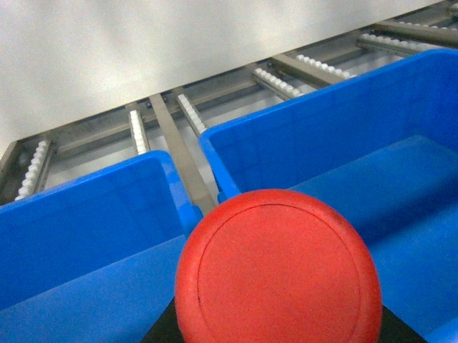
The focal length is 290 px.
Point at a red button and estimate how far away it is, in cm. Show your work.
Location: (277, 269)
Edge pixels: (178, 266), (374, 266)
Size in pixels = 374 - 178 = 196 px
True size ≈ 4.8 cm
Distance = focal length * true size / size in pixels = 290 * 4.8 / 196 = 7.1 cm
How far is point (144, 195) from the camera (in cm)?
39.4
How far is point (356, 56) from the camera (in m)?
1.115
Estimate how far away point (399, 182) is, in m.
0.468
